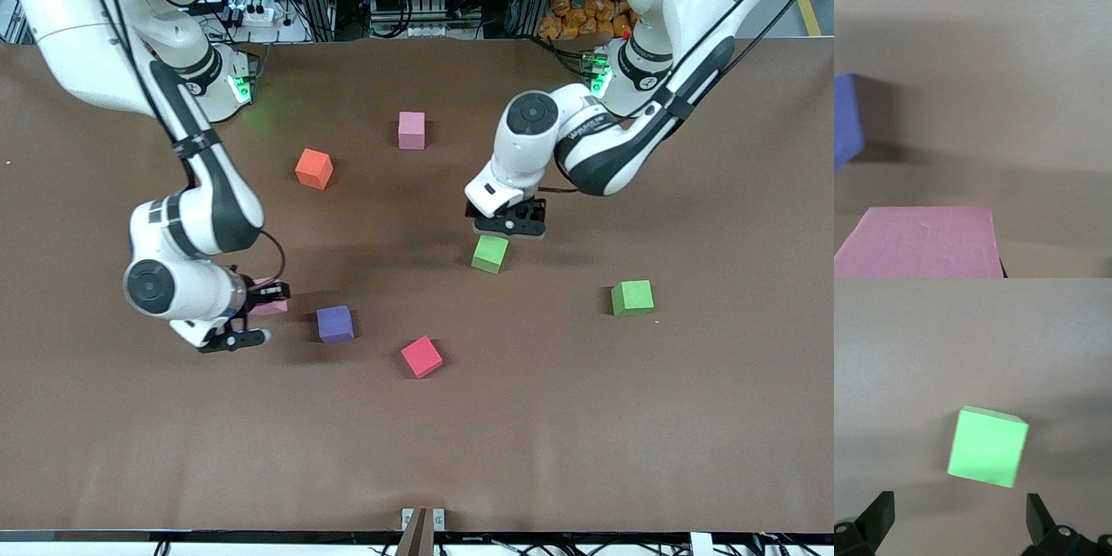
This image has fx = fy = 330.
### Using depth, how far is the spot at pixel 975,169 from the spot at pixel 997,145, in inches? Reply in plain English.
distance from the spot at pixel 975,169 to the spot at pixel 997,145 is roughly 1.0 in

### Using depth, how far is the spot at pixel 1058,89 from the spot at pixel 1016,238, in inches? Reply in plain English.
distance from the spot at pixel 1058,89 to the spot at pixel 1016,238 is roughly 4.9 in

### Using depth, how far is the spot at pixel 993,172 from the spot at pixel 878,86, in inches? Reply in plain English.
distance from the spot at pixel 993,172 to the spot at pixel 878,86 is roughly 4.3 in

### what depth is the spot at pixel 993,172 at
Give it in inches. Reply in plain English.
The distance between the lens and the spot at pixel 993,172 is 9.9 in.

